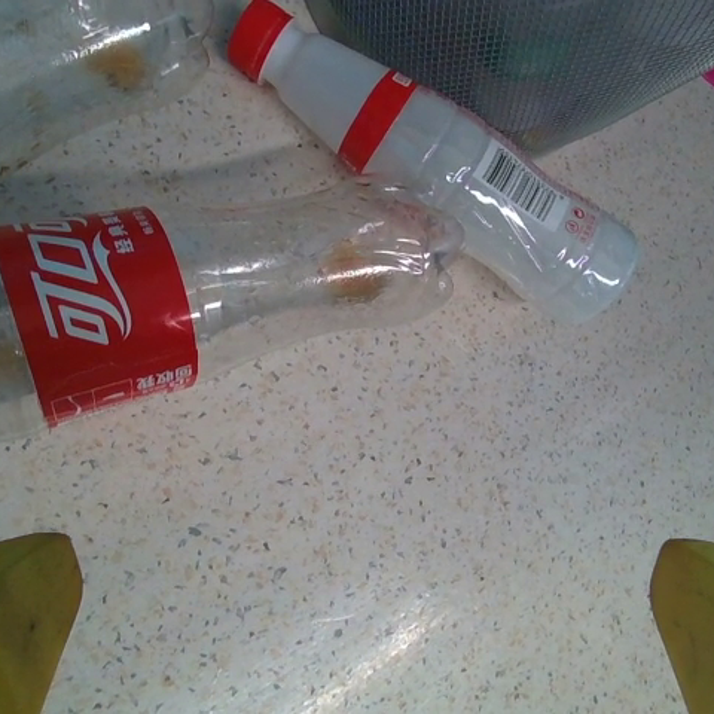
**A rope from the camera is just long enough to reach the bottle located at (x=565, y=256). Would it reach the red label located at (x=92, y=283) too? Return JSON.**
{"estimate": "yes"}

**If the red label located at (x=92, y=283) is towed to the left on screen, is it being pulled toward the red cap located at (x=261, y=23)? Return JSON.**
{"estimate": "no"}

**To stack the bottle located at (x=565, y=256) on top of the red label located at (x=92, y=283), which way across the picture must the bottle located at (x=565, y=256) be moved, left or right? Return JSON.**
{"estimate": "left"}

**On a slide of this picture viewed from its reverse side, which way from the bottle located at (x=565, y=256) is the red cap located at (x=261, y=23), right or left? Return JSON.**
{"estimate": "right"}

